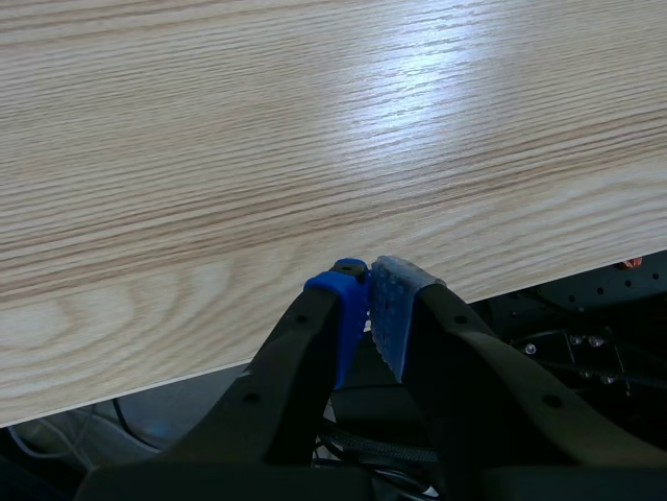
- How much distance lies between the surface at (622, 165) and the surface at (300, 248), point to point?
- About 12.8cm
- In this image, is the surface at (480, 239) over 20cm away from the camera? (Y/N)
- N
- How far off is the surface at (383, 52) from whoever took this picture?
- About 15.4cm
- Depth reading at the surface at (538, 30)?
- About 16.2cm
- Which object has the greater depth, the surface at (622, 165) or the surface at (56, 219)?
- The surface at (622, 165)
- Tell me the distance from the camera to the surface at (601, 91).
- About 16.1cm
